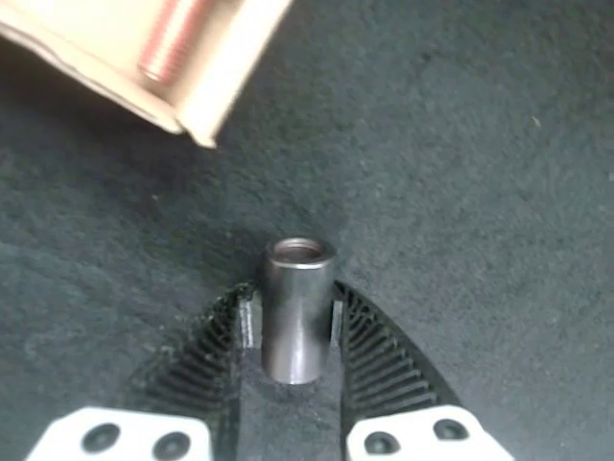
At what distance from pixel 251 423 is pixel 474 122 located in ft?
0.403

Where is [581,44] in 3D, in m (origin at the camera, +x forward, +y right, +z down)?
(0.142, 0.091, -0.058)

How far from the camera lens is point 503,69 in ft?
0.456

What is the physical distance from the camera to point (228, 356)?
97 millimetres

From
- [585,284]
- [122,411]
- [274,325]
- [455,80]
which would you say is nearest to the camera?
[122,411]

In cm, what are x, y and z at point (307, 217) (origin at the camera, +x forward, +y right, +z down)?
(13.7, 0.2, -0.2)

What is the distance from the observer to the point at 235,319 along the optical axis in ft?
0.356

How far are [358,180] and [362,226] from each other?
15 millimetres

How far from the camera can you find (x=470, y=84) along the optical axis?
0.454 ft

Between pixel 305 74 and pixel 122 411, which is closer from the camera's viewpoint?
pixel 122 411

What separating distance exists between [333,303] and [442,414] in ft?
0.153

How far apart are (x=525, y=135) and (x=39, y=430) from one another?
18.2 cm

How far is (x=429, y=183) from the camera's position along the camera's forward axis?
14.2 centimetres

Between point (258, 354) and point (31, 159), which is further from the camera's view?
point (258, 354)

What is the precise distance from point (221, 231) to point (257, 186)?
0.70 inches

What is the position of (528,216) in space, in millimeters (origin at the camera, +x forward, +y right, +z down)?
(151, 78, -3)

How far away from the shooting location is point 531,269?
0.155 m

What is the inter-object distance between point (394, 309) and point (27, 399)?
0.119 metres

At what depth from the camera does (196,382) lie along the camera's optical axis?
0.088 meters

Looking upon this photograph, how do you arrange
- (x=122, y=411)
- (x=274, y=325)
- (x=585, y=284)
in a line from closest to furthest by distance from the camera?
(x=122, y=411)
(x=274, y=325)
(x=585, y=284)

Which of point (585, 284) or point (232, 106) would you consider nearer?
point (232, 106)

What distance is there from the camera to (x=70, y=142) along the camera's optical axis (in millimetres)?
122

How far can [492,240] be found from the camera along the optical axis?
15.0 cm
